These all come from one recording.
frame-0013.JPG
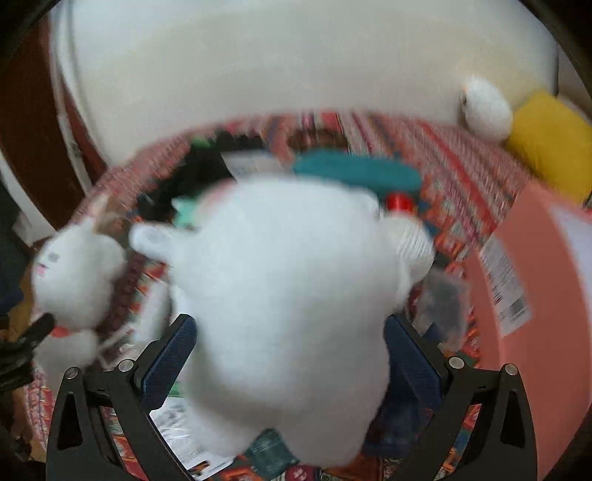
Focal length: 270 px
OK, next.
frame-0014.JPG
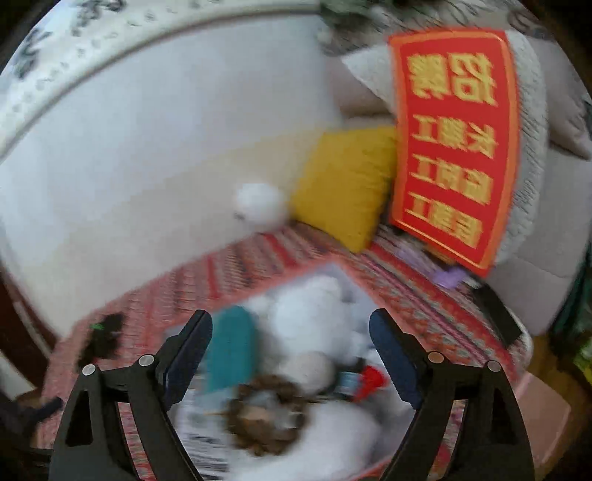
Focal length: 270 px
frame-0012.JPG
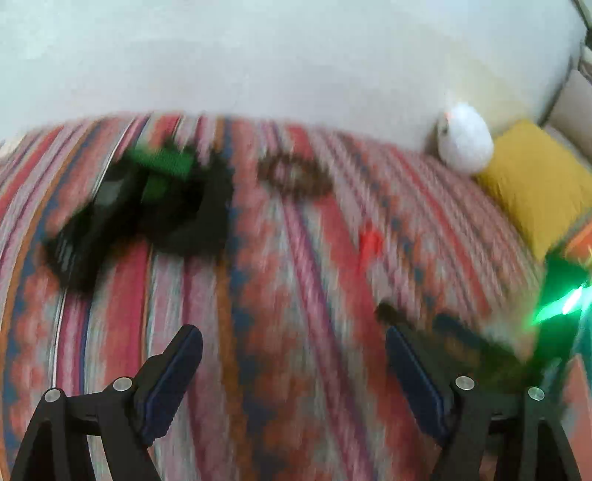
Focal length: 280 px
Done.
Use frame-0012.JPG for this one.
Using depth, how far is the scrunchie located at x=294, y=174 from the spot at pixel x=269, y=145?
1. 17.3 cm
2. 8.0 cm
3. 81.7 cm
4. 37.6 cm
2.
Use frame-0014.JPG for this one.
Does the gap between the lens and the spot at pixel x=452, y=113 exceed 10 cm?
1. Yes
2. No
1.
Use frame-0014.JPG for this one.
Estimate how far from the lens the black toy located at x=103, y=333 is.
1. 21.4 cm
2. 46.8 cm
2.
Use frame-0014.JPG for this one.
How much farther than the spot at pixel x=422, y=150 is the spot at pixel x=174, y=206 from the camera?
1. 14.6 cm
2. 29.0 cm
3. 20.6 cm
2.
